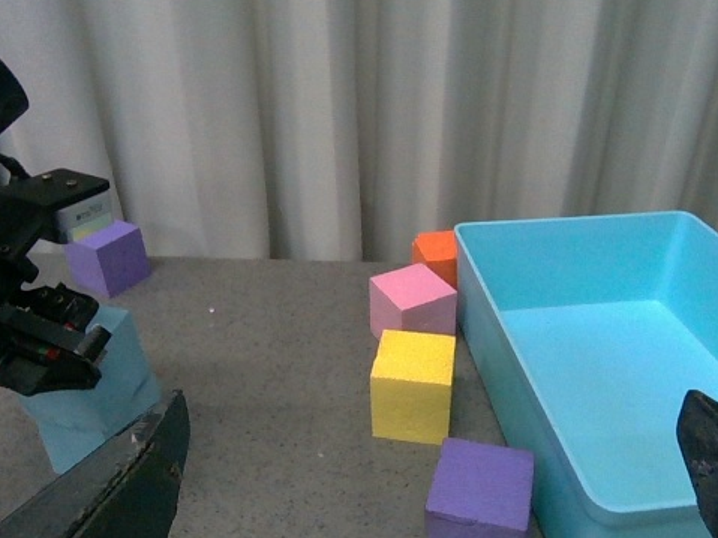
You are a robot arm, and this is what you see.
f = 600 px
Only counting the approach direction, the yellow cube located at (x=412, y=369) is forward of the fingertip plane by 264 millimetres.
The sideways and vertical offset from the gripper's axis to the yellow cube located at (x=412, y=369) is 20 millimetres to the right and 208 millimetres down.
